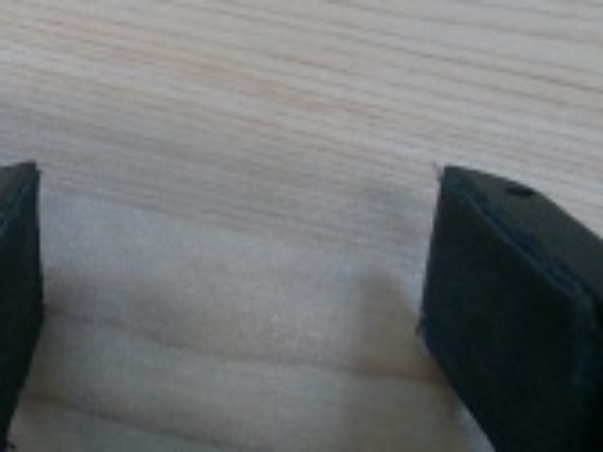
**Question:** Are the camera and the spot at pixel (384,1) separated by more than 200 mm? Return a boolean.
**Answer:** False

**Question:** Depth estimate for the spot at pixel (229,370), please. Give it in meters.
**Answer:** Roughly 0.107 m.

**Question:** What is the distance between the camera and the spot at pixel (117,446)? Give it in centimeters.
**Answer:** The depth is 10.0 cm.

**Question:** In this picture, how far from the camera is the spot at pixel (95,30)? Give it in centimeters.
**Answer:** Roughly 12.8 cm from the viewpoint.

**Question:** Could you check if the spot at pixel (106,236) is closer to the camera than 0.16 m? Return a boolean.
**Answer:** True

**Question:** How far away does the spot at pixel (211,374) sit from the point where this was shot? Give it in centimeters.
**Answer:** The depth is 10.6 cm.

